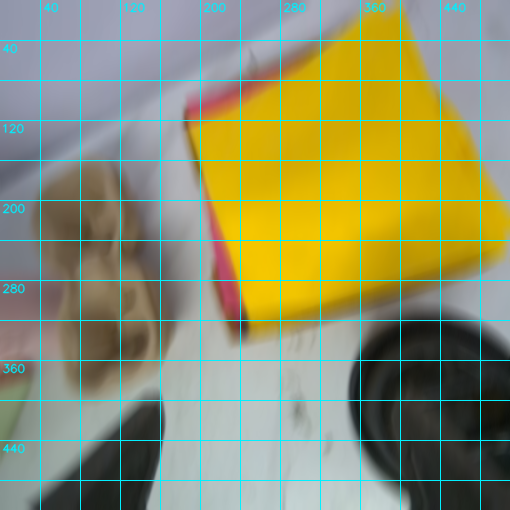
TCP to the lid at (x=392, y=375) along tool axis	3.8 cm
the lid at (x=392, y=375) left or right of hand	right
